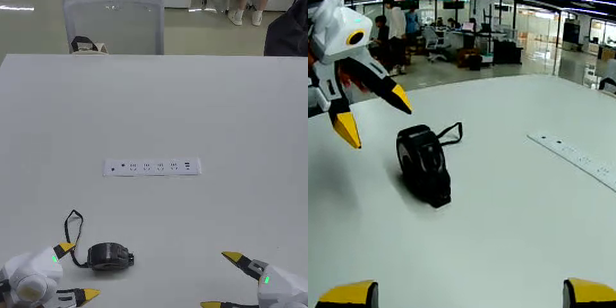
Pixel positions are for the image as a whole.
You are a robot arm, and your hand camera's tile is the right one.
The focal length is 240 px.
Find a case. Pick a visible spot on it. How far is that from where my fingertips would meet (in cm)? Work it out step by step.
Where the fingertips would meet: at (480, 278), depth ≈ 12.5 cm
Case: at (422, 162), depth ≈ 28.9 cm
Ahead = object depth − fingertip depth = 28.9 − 12.5 = 16.4 cm
Right of the fingertips ≈ -6.6 cm
Down from the fingertips ≈ -7.0 cm
Total distance = √(ahead² + right² + down²) = √(16.4² + (-6.6)² + (-7.0)²) = 19.0 cm
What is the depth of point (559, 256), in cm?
24.6
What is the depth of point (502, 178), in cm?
36.3
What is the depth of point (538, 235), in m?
0.271
